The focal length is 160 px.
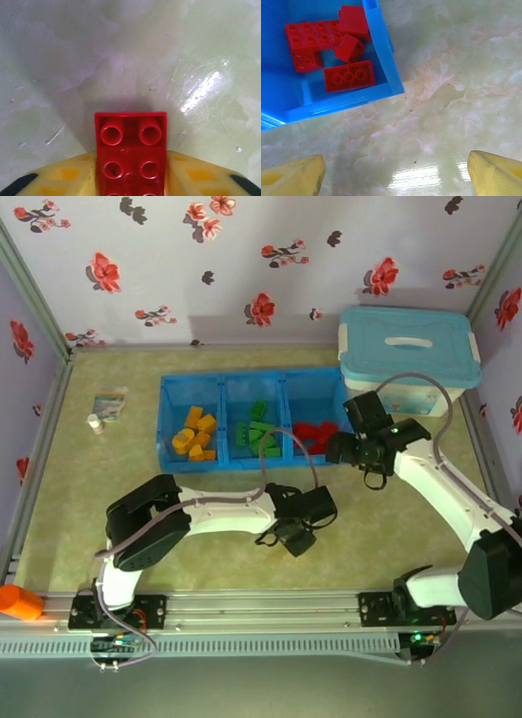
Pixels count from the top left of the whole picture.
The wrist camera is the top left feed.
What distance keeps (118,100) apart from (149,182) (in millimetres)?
44

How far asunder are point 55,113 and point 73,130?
1.4 centimetres

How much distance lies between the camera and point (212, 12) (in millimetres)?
78

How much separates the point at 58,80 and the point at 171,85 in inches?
2.36

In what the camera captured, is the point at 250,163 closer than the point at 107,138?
No

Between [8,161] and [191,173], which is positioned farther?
[8,161]

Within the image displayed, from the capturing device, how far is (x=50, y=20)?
7.9 centimetres

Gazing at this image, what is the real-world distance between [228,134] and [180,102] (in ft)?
0.112

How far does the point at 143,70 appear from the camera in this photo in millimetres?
83

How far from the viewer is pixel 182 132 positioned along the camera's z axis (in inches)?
3.53

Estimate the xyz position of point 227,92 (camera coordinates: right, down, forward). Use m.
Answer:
(0.052, -0.003, 0.085)

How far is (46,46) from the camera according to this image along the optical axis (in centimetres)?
8.2

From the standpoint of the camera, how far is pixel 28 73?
0.084m

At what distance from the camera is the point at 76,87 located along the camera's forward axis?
0.086 meters

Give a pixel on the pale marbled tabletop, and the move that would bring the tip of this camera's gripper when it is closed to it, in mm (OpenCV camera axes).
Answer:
[61, 61], offset (-37, -49, -12)

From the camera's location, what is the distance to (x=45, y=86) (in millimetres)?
86

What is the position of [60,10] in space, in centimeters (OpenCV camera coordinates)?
(-3.5, -4.3, 7.8)

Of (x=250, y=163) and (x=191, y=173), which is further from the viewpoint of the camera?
(x=250, y=163)
